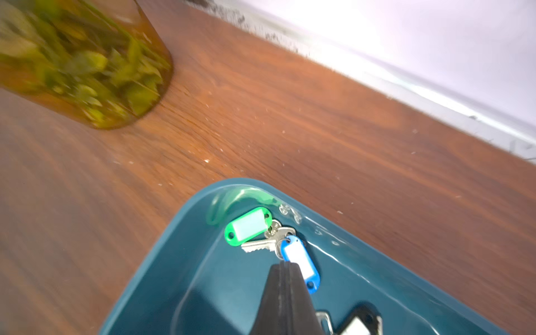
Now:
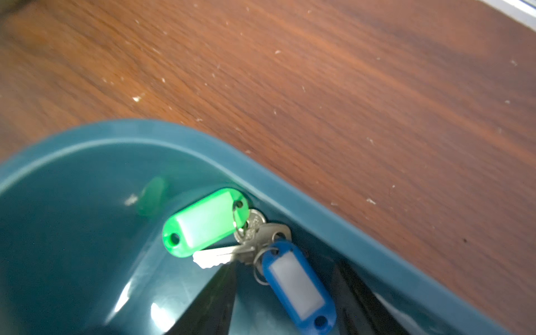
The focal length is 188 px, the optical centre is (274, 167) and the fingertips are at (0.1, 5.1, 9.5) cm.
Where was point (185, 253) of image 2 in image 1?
[236, 243]
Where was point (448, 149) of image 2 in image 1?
[382, 181]
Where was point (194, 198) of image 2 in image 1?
[241, 213]
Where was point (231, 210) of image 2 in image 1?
[263, 218]
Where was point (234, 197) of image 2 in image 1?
[264, 212]
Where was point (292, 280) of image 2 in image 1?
[298, 258]
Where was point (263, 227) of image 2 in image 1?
[280, 229]
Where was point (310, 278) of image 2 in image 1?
[306, 258]
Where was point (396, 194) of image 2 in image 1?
[354, 208]
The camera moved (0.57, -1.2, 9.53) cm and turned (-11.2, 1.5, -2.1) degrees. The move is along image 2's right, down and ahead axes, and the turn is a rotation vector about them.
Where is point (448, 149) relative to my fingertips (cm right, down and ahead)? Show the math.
Same point in image 1: (382, 181)
Lens distortion: small
Without the rotation = (382, 181) rotated by (11.2, -1.5, 2.1) degrees = (376, 148)
Disparity in x = 376 - 448 = -72 px
Pixels from centre = 376 - 274 = 102 px
Depth = (focal length * move right - pixels from centre * move ahead) / disparity = (188 * 0.57 - 102 * 9.53) / (-72) = (107.16 - 972.06) / (-72) = -864.9 / (-72) = 12.0 cm
Right of the camera = (x - centre x) * depth / focal length = (448 - 274) * 12.0 / 188 = 11.1 cm
Down from the camera = (y - centre y) * depth / focal length = (149 - 167) * 12.0 / 188 = -1.1 cm
From the fingertips = (right, down, depth) - fingertips = (11.1, -1.1, 12.0) - (0.1, 5.1, 9.5) = (11.0, -6.2, 2.5) cm
If I closed now, would that point be between the fingertips? no
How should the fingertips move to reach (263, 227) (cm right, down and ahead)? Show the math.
Same point in image 1: (280, 229)
Lens distortion: small, but non-square pixels can throw off triangulation
Depth by eye ~ 10.0 cm
Right of the camera ~ -0.6 cm
Down from the camera ~ 2.9 cm
From the fingertips = (right, down, depth) - fingertips = (-0.6, 2.9, 10.0) - (0.1, 5.1, 9.5) = (-0.7, -2.2, 0.5) cm
If I closed now, would that point be between the fingertips? maybe
